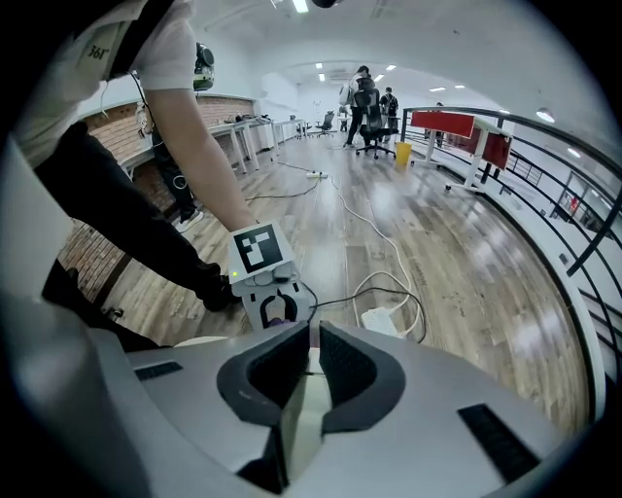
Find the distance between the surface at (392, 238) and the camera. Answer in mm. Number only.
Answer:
725
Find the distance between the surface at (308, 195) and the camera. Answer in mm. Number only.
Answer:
1161
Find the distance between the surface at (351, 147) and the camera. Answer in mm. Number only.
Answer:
2700
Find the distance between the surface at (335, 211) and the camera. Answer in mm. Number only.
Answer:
953
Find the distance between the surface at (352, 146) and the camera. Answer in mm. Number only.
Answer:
2808
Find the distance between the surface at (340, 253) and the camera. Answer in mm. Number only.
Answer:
691
